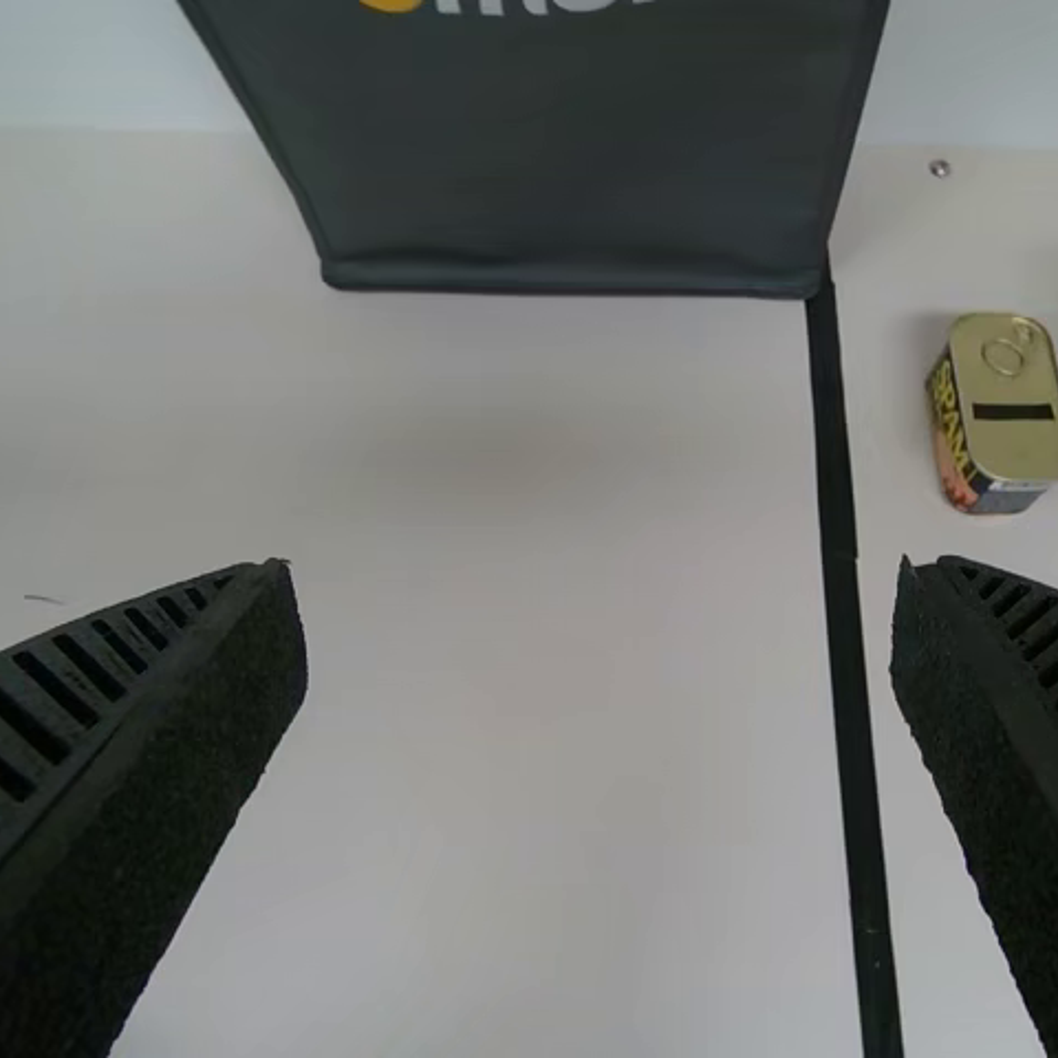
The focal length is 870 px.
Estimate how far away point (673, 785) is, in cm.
41.2
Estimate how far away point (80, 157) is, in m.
0.545
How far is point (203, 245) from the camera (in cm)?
52.2
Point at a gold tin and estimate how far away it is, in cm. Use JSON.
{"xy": [1003, 439], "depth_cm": 44.0}
